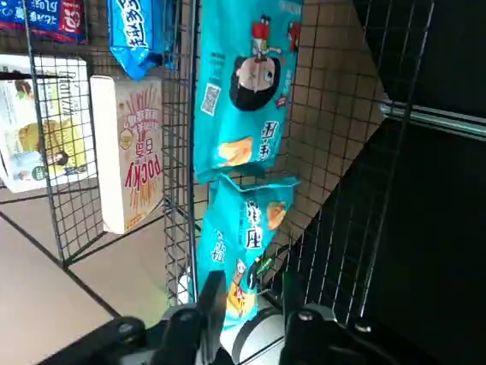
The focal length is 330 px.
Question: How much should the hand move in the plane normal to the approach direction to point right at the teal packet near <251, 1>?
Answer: Left by 0.002 m, then up by 0.131 m.

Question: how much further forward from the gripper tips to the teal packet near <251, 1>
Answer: 0.010 m.

